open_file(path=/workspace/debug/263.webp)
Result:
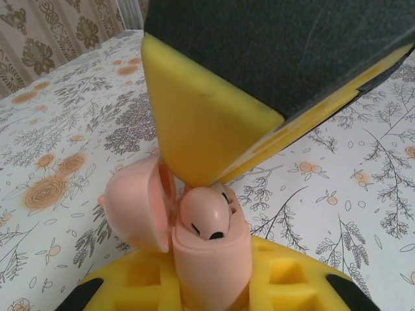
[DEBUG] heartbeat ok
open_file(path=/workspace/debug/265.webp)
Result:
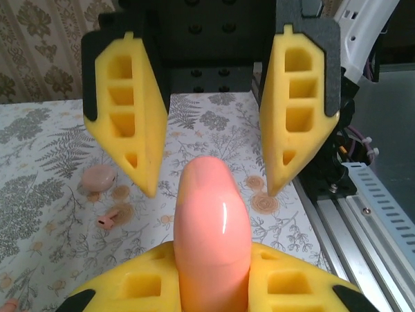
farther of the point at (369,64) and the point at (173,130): the point at (369,64)
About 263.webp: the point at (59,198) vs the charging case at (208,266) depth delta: 196 mm
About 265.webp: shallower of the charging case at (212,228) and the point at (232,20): the charging case at (212,228)
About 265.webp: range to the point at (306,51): 105 mm
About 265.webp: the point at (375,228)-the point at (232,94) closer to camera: the point at (375,228)
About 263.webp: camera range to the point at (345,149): 255 mm
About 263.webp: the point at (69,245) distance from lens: 212 mm
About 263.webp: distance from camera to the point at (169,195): 78 mm
